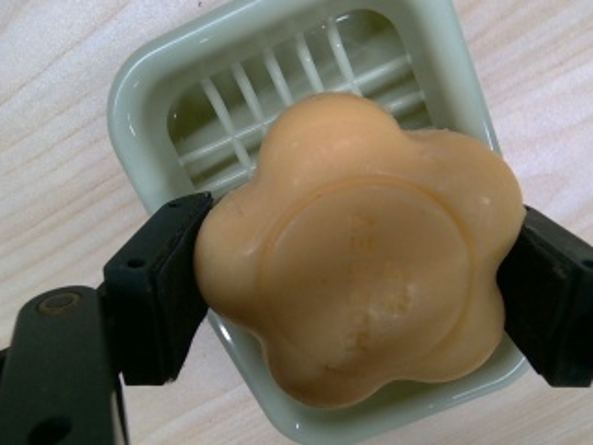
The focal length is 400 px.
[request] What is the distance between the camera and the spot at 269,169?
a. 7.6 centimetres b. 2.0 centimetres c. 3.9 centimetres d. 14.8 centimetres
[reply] a
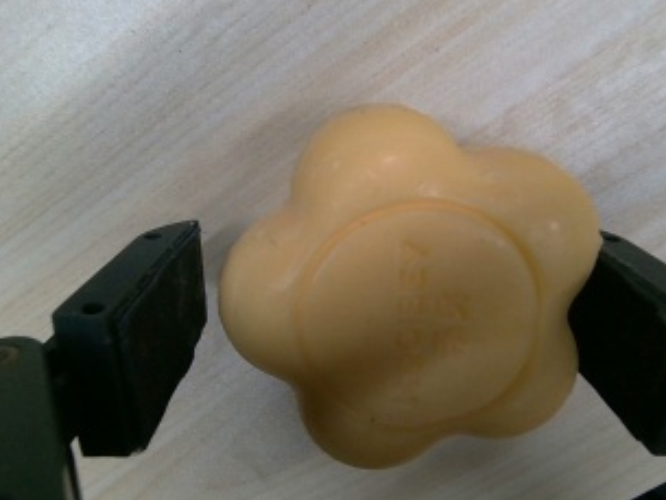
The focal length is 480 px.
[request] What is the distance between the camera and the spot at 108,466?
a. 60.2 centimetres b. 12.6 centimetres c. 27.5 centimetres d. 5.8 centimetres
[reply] b
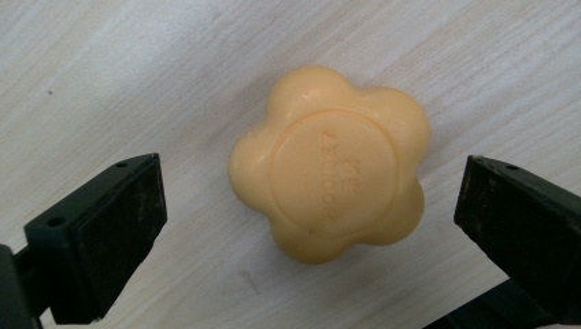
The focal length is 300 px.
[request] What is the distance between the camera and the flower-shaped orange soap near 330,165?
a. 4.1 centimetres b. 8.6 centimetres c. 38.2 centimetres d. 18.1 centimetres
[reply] b
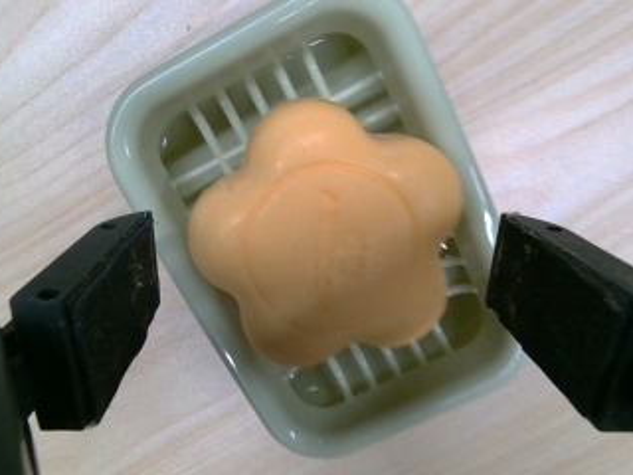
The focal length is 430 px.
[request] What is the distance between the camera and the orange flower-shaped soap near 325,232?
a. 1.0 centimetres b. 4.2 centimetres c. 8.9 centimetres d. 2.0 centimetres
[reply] c
